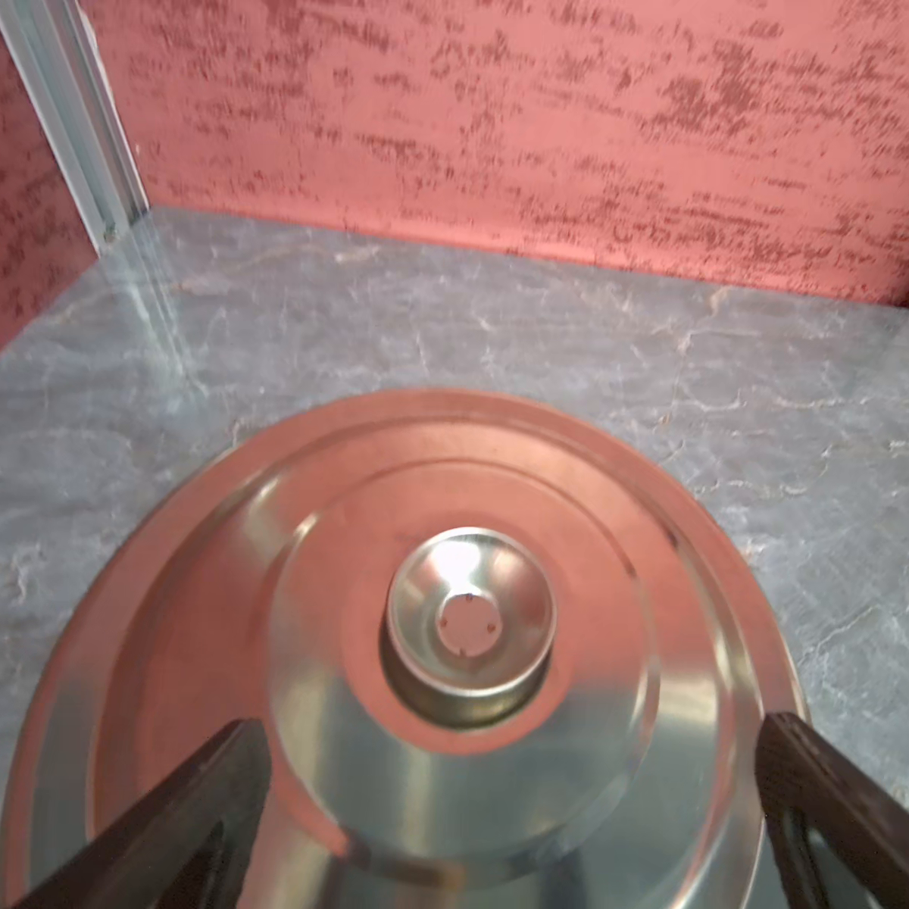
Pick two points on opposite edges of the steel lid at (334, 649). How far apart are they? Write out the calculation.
Physical span ≈ 26.4 cm
Edge pixels: (55, 649), (785, 649)
Apparent span = 785 - 55 = 730 px
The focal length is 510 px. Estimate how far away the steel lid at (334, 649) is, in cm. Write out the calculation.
Distance = focal length · physical span / apparent span = 510 · 26.4 / 730 = 18.4 cm
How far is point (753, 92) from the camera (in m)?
0.357
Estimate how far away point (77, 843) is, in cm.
13.8
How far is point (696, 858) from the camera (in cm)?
15.9
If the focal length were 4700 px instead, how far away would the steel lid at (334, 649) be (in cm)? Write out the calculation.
Distance = focal length · physical span / apparent span = 4700 · 26.4 / 730 = 170.0 cm
